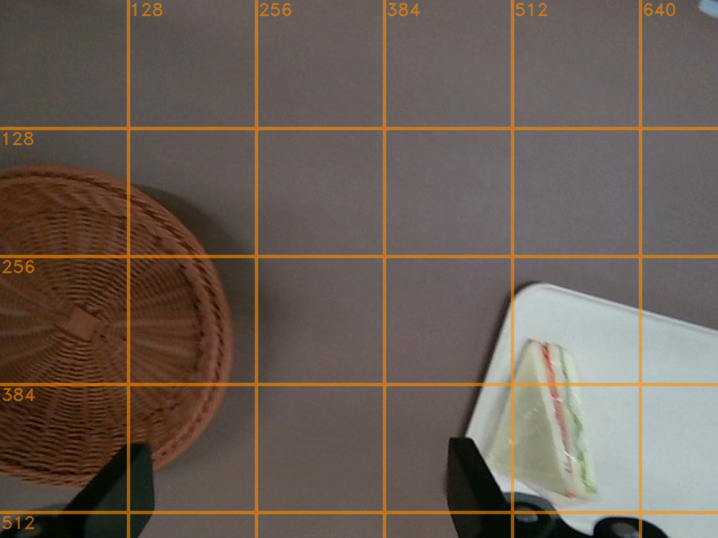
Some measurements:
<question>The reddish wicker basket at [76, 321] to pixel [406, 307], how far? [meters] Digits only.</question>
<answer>0.316</answer>
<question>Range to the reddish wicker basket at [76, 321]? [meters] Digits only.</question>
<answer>0.484</answer>
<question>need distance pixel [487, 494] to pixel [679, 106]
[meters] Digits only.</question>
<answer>0.511</answer>
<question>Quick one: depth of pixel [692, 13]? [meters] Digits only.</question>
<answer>0.469</answer>
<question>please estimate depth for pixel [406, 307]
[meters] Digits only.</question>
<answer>0.508</answer>
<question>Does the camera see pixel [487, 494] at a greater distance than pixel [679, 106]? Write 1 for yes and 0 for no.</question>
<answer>0</answer>
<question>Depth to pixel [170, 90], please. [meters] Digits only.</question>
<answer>0.466</answer>
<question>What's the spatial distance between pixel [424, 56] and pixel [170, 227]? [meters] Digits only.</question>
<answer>0.276</answer>
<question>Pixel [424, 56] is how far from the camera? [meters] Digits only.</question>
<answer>0.469</answer>
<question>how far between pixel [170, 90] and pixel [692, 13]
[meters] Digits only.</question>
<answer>0.493</answer>
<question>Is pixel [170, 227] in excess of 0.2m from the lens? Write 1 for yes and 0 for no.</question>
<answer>1</answer>
